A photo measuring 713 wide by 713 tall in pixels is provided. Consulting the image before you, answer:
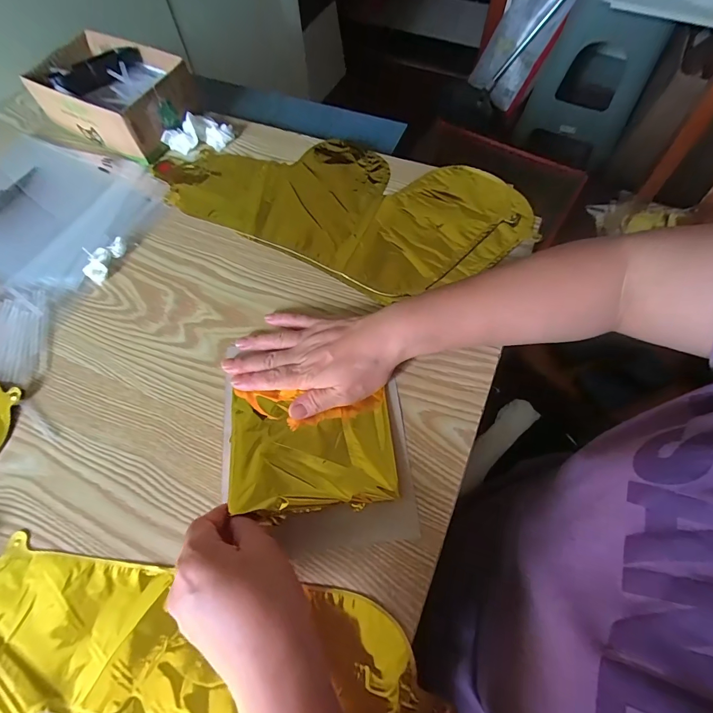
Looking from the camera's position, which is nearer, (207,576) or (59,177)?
(207,576)

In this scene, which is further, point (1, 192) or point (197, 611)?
point (1, 192)

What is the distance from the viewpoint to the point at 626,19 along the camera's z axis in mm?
1328

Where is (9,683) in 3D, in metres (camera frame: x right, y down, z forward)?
(-0.252, 0.237, 0.273)

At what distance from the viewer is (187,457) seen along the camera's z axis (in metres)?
0.343

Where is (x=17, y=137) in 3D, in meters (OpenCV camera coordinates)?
(-0.496, -0.320, 0.548)

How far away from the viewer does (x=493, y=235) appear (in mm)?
436

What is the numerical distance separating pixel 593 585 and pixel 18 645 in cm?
39.9

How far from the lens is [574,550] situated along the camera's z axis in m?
0.240

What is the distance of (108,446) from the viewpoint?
1.145 feet

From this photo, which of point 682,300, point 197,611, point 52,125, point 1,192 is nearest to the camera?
point 197,611

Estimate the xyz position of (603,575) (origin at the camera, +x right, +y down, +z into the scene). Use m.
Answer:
(0.132, 0.117, 0.208)

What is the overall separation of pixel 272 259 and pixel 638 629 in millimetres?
417

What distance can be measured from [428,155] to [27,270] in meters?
0.852

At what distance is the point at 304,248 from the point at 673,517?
0.383m

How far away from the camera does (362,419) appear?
35.1 cm

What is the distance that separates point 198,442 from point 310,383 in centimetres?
11.7

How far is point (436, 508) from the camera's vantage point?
1.038 ft

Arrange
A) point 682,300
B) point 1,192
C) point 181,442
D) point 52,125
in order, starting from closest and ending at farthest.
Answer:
1. point 682,300
2. point 181,442
3. point 1,192
4. point 52,125

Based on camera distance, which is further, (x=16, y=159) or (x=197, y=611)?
(x=16, y=159)

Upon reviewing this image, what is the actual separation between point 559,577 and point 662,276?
0.215 metres

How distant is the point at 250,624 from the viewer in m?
0.209

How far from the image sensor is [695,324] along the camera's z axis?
267 millimetres
